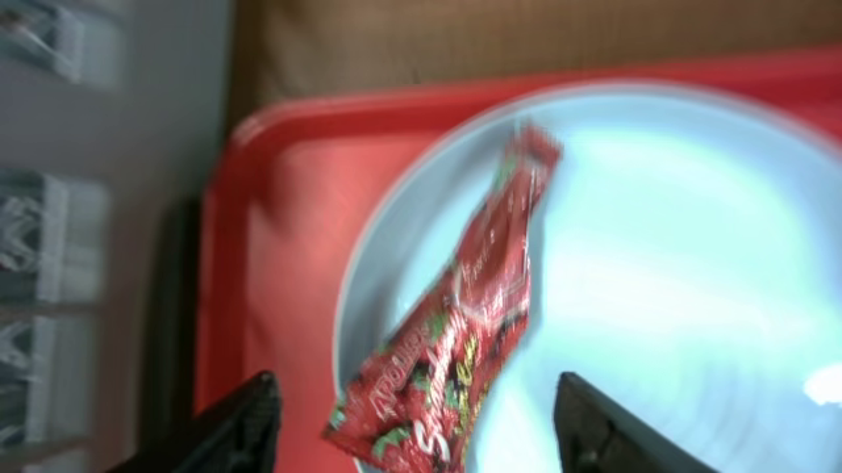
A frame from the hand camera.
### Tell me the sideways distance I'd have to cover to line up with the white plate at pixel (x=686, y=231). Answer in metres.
From here, 0.09 metres right.

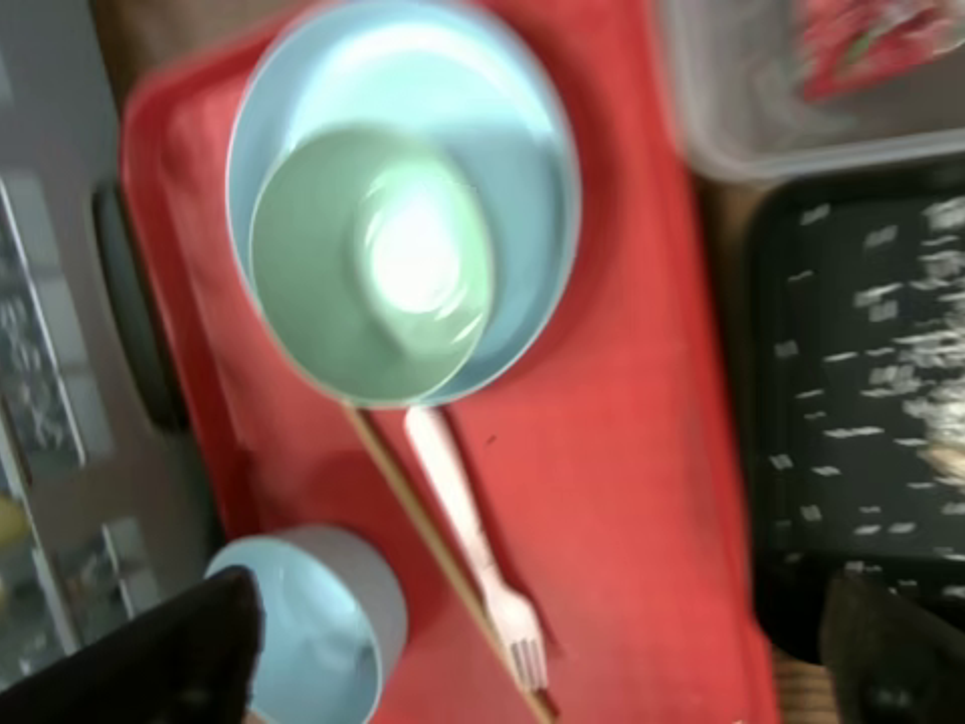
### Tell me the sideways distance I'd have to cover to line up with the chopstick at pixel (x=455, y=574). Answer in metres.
From here, 0.05 metres left.

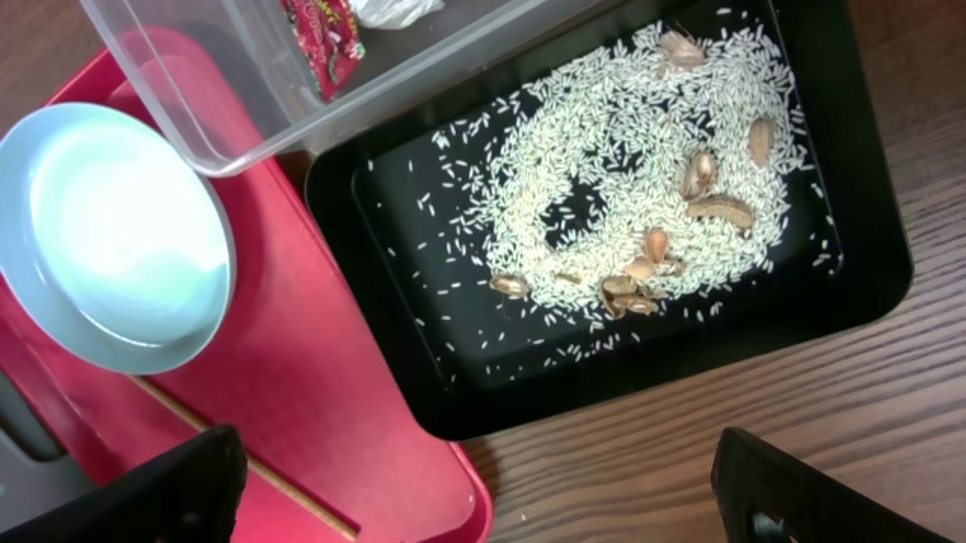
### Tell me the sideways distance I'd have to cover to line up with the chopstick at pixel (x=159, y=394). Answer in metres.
From here, 0.25 metres left.

